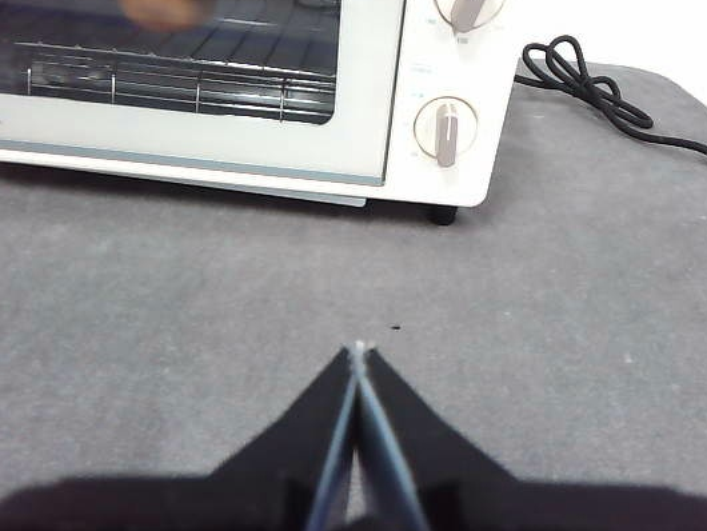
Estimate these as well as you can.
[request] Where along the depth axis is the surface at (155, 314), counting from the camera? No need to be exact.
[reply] ~12 inches.
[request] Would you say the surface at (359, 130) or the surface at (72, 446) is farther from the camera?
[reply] The surface at (359, 130).
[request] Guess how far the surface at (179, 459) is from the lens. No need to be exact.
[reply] ~10 inches.
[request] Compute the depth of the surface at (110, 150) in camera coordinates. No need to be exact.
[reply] ~14 inches.
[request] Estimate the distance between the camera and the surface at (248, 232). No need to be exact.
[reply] ~15 inches.
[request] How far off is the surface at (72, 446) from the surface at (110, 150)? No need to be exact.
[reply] ~7 inches.
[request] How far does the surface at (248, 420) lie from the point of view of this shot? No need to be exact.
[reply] ~10 inches.
